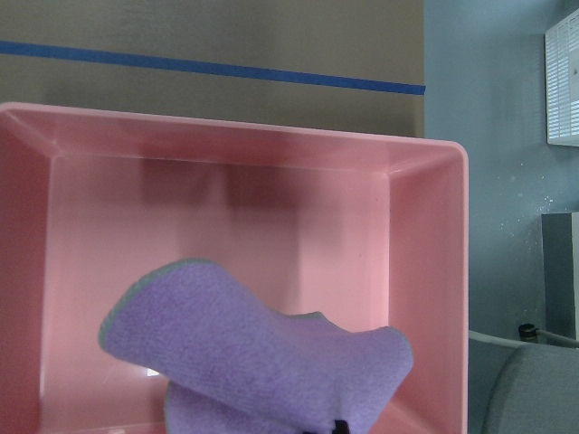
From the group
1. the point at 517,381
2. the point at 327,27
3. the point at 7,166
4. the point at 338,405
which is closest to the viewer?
the point at 338,405

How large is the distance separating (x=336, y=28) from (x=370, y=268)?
237 mm

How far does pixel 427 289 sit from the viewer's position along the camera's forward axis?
36.2 cm

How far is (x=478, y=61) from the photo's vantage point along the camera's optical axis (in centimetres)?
142.6

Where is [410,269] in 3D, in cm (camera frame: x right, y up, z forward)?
(10.9, -5.0, 38.3)

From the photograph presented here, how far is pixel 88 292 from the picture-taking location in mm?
338

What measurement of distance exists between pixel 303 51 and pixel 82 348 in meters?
0.324

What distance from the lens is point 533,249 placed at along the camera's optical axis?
146.3cm

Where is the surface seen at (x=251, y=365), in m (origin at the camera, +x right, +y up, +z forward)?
(-0.017, -0.065, 0.182)

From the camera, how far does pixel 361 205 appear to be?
40.6cm

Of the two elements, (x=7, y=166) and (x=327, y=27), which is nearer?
(x=7, y=166)

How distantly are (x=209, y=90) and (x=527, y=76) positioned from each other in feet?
4.883

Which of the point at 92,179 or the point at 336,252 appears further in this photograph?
the point at 336,252

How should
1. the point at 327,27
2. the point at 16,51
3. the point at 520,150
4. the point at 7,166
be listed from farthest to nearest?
the point at 520,150, the point at 327,27, the point at 16,51, the point at 7,166

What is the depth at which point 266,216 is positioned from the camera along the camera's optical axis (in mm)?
379

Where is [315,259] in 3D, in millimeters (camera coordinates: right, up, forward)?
(23, -41, 390)

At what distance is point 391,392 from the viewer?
0.683 ft

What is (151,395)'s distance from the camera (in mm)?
347

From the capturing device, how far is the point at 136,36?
35.8 centimetres

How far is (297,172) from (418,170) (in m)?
0.109

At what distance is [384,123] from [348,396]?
11.71 inches

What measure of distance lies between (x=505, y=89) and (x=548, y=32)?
0.919 feet

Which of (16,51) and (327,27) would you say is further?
(327,27)
